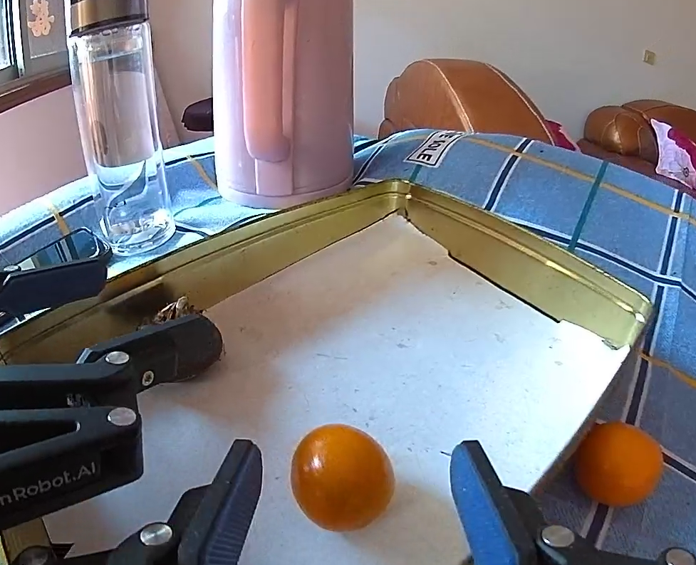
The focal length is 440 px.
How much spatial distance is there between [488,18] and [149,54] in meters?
2.304

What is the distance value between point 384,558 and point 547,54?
2623 mm

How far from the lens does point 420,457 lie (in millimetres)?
167

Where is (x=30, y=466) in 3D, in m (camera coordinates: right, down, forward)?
(-0.068, 0.036, 0.068)

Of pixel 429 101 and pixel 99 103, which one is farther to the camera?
pixel 429 101

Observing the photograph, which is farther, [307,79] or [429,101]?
[429,101]

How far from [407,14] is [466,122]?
1.311 meters

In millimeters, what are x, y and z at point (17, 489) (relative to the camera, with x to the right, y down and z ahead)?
(-71, 41, 65)

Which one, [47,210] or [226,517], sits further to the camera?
[47,210]

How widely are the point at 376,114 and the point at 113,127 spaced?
221.7cm

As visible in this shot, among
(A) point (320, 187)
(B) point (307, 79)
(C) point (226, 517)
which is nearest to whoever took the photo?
(C) point (226, 517)

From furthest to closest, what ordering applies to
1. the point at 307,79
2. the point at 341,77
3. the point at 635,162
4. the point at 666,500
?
1. the point at 635,162
2. the point at 341,77
3. the point at 307,79
4. the point at 666,500

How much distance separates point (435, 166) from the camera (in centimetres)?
38.3

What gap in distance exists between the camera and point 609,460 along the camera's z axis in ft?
0.456

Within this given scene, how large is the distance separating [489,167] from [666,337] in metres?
0.207

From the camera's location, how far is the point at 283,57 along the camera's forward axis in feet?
0.894

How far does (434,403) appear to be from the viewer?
0.191 meters

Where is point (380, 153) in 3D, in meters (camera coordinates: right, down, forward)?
(0.034, -0.137, 0.446)

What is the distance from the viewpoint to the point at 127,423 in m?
0.090

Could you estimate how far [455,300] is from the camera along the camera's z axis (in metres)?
0.256

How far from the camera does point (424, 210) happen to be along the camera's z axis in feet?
0.982

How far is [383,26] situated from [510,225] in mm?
2231

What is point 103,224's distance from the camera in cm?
31.5
